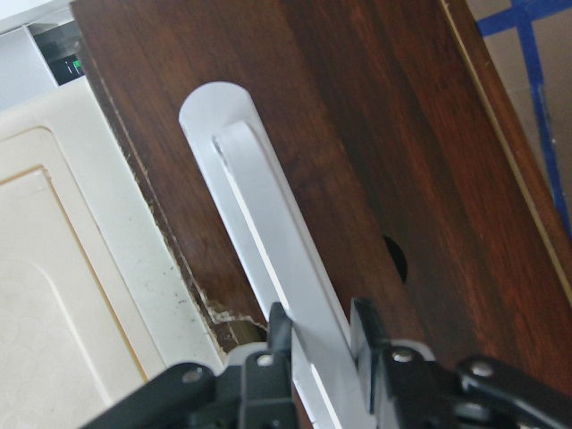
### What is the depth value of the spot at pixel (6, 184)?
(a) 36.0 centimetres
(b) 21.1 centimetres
(b)

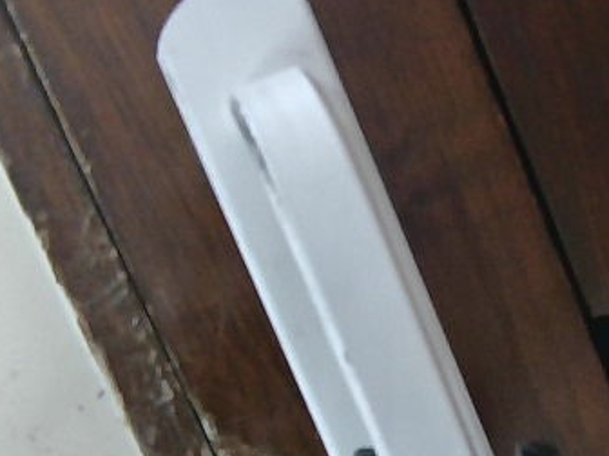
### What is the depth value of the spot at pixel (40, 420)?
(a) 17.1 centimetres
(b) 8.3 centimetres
(a)

